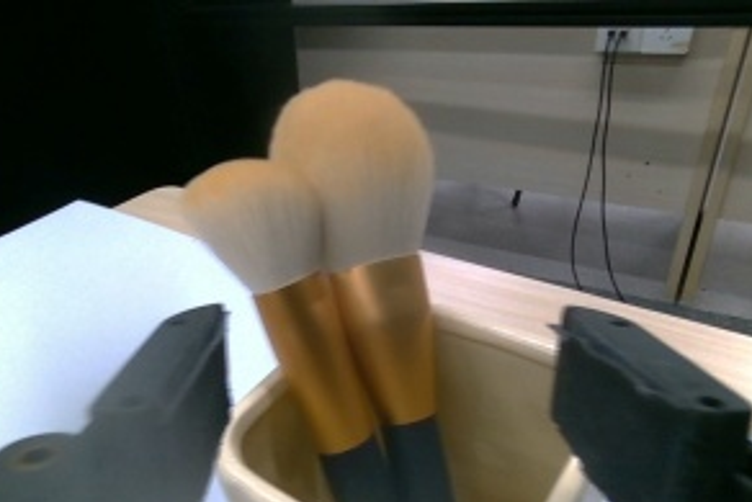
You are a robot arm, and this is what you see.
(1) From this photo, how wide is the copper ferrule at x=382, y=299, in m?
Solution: 0.023
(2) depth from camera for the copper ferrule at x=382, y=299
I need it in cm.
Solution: 15.1
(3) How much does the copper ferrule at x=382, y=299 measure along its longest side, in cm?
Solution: 4.5
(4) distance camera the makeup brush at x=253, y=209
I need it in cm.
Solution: 13.2
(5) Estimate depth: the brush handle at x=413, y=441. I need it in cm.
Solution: 15.5
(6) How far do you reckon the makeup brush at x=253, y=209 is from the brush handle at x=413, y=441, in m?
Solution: 0.076
